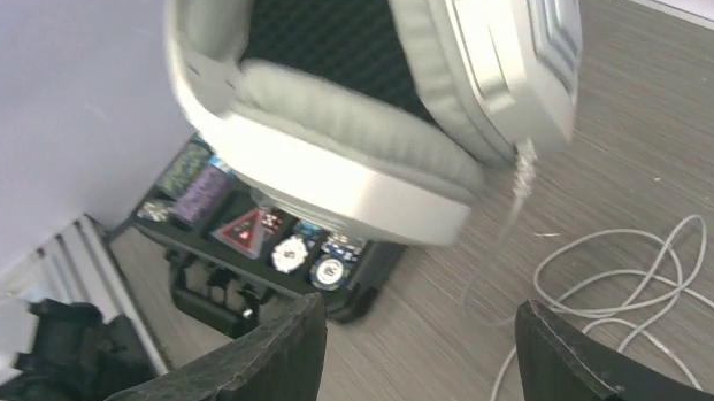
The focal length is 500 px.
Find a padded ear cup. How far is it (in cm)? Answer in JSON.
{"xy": [344, 122], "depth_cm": 16.9}
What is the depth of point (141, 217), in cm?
58.3
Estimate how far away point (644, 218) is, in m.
0.48
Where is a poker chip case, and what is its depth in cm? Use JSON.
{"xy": [199, 215], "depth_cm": 56.2}
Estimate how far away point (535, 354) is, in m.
0.12
